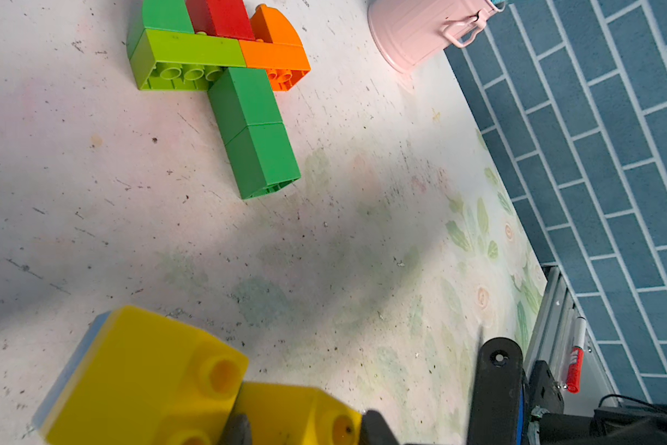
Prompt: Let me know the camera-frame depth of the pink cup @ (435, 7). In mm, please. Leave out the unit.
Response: 385

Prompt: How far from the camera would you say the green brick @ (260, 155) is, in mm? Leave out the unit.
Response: 240

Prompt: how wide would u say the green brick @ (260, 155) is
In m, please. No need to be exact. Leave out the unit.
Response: 0.04

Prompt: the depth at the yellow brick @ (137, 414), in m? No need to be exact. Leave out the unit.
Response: 0.07

